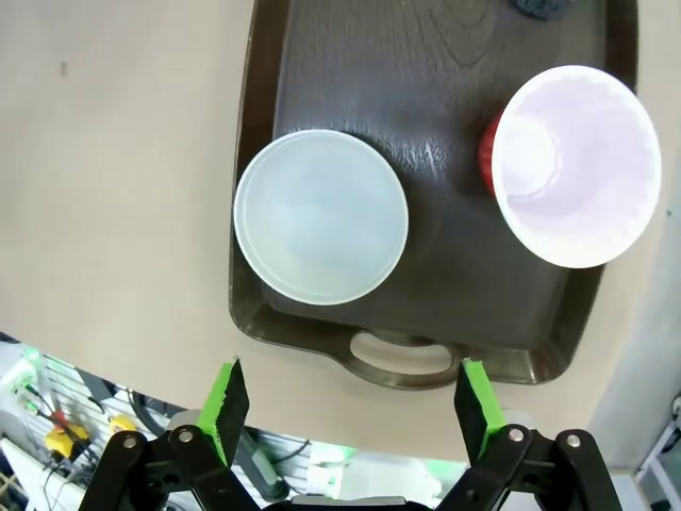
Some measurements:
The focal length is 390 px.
(1) Give the depth of point (555, 160) relative to the camera. [cm]
Solution: Around 25.0 cm.
(2) Find out if point (387, 268) is farther than 60 cm from the camera
(yes/no)
Solution: no
(3) How far off is point (327, 109) from point (255, 238), in cm?
Solution: ~10.8 cm
(4) How far is the red cup seen at (575, 164) away from point (555, 160), in cm?
Solution: It's about 2.2 cm.
(5) Which is nearer to us in this shot, point (55, 174) or point (255, 238)?
Solution: Point (255, 238) is closer to the camera.
(6) Estimate, in the real 3D scene, the distance from point (55, 174) to point (192, 305). [cm]
Solution: ~21.3 cm
(7) depth check: the red cup seen at (575, 164) beyond point (192, 305)? (yes/no)
Solution: no
(8) Point (327, 109) is how far from the camera, in cm?
Solution: Point (327, 109) sits about 26.8 cm away.
